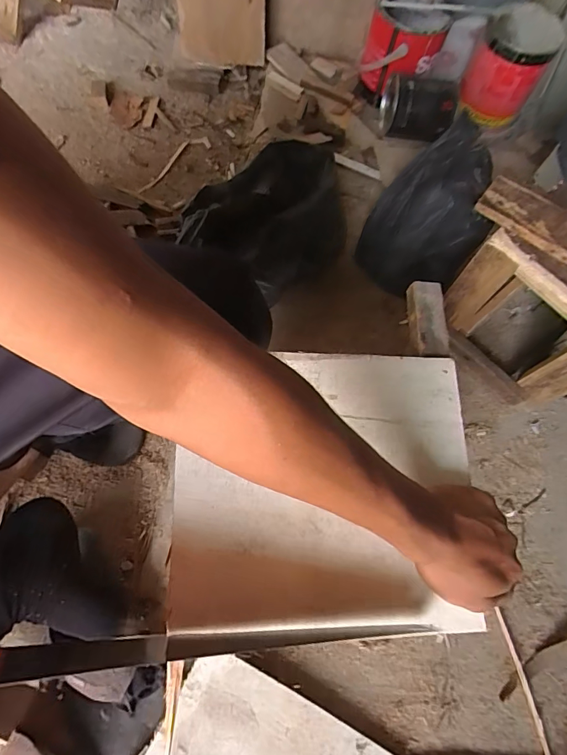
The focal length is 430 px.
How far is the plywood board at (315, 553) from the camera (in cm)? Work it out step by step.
Edges: (174, 480), (469, 480)
True span ≈ 26.8 cm
Apparent span = 469 - 174 = 295 px
Depth = focal length × true span / apparent span = 430 × 26.8 / 295 = 39.1 cm
